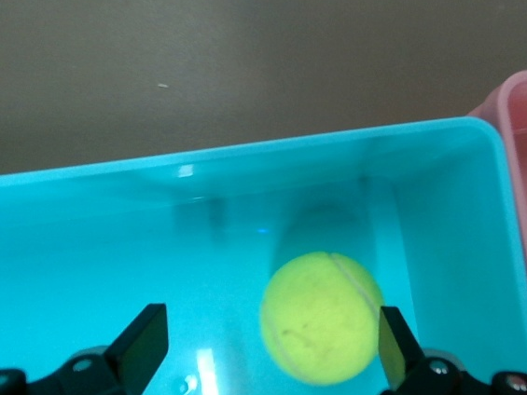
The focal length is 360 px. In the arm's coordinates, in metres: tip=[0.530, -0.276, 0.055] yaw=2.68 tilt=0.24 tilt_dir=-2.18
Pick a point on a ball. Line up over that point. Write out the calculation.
Ball: at (322, 318)
Where the gripper would land: (277, 309)
Gap right in the image ≈ 0.021 m
Gap up in the image ≈ -0.003 m
Image right, in the arm's axes = (cos(yaw), sin(yaw)) = (cos(2.68), sin(2.68)) = (-0.895, 0.445)
Image up, in the arm's axes = (-sin(yaw), cos(yaw)) = (-0.445, -0.895)
Move = gap right × image right + gap up × image up = 0.021 × (-0.895, 0.445) + (-0.003) × (-0.445, -0.895) = (-0.017, 0.012) m
New position = tip + move = (0.530, -0.276) + (-0.017, 0.012) = (0.513, -0.264) m
Length of the move = √((-0.017)² + 0.012²) = 0.021 m
Lined up before moving (within 0.02 m)? 0.021 ≥ 0.02, so no
